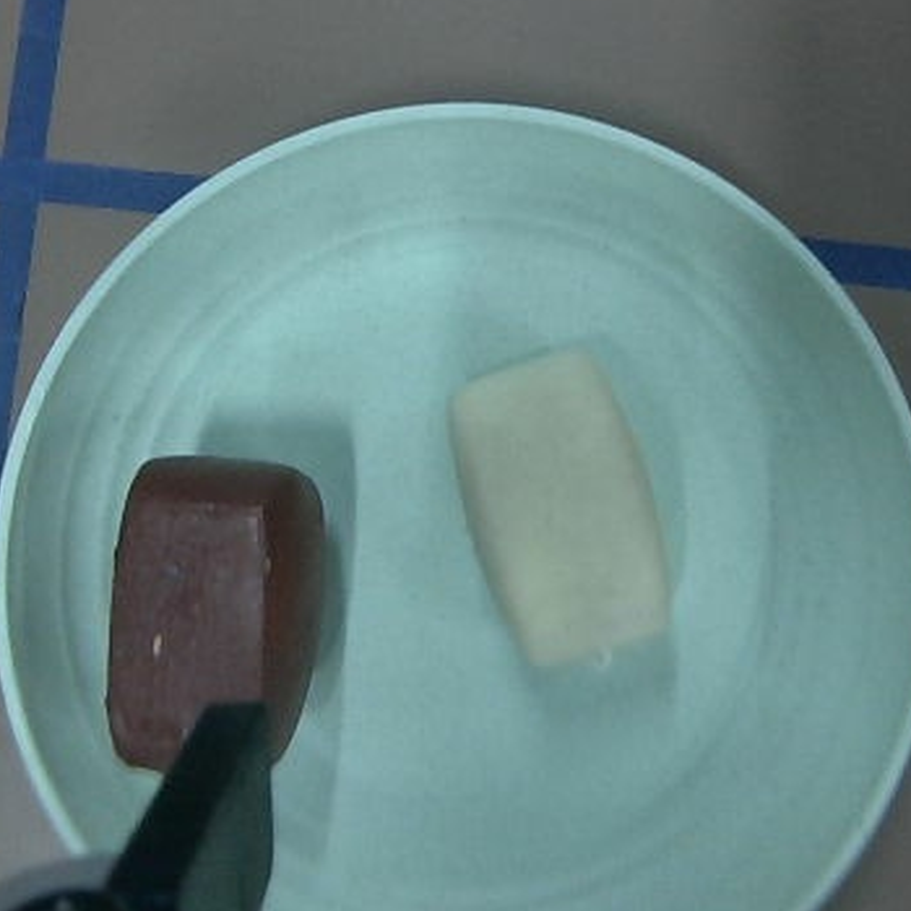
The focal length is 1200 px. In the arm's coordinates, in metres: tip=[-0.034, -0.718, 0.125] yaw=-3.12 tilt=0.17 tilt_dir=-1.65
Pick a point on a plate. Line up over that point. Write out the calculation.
Plate: at (391, 253)
Spot straight below the gripper: (586, 593)
Error right in the image ≈ -0.042 m
Error up in the image ≈ 0.075 m
Image right, in the arm's axes = (cos(yaw), sin(yaw)) = (cos(-3.12), sin(-3.12)) = (-1.000, -0.022)
Image up, in the arm's axes = (-sin(yaw), cos(yaw)) = (0.022, -1.000)
Move = error right × image right + error up × image up = -0.042 × (-1.000, -0.022) + 0.075 × (0.022, -1.000) = (0.044, -0.074) m
New position = tip + move = (-0.034, -0.718) + (0.044, -0.074) = (0.010, -0.792) m
Distance to move = √(0.044² + (-0.074)²) = 0.086 m
Lined up before the move (within 0.02 m)? 0.086 ≥ 0.02, so no
